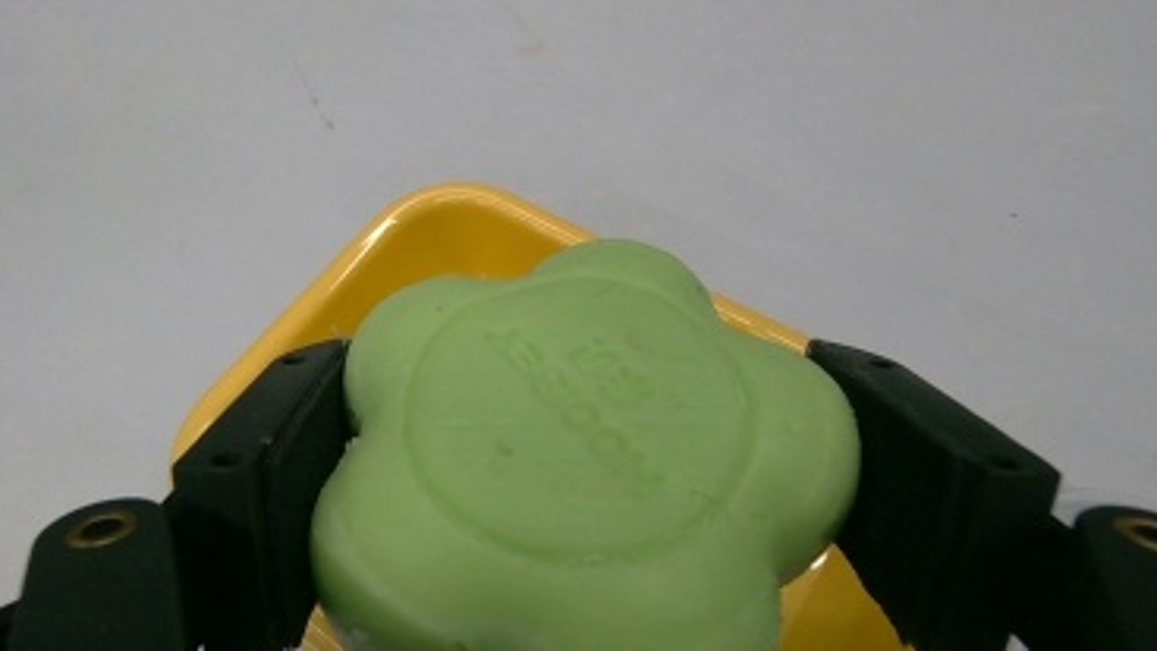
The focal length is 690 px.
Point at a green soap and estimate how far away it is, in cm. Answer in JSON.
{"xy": [589, 489], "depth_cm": 6.7}
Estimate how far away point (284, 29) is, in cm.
24.6
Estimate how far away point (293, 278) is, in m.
0.189
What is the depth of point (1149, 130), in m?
0.189
